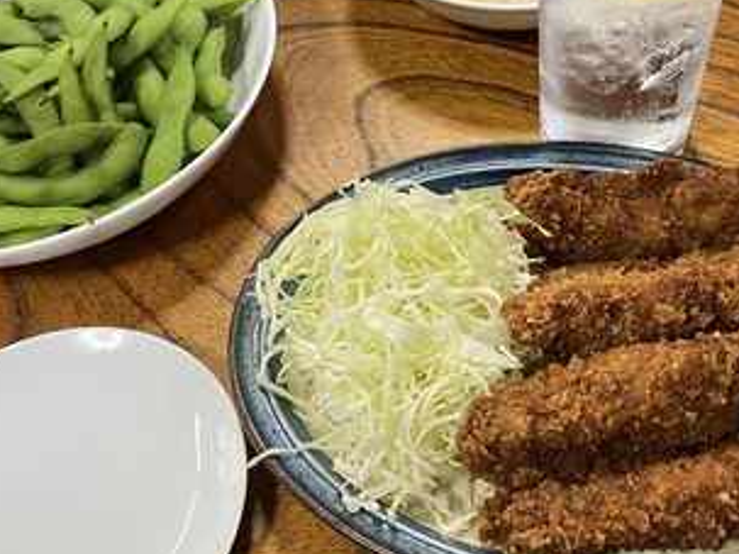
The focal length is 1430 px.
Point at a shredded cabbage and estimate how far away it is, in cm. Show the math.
Pixel: (393, 338)
Endpoints: (393, 511), (396, 184)
Apparent span = sqrt((396 - 393)**2 + (511 - 184)**2) = 327 px
Actual span ~ 11.0 cm
Distance from the camera = focal length * actual span / apparent span = 1430 * 11.0 / 327 = 48.1 cm
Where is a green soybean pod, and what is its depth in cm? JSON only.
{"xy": [69, 181], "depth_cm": 52.5}
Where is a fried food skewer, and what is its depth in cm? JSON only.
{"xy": [691, 501], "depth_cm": 43.8}
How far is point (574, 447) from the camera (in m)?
0.456
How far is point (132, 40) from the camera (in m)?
0.563
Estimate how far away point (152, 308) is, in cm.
52.4
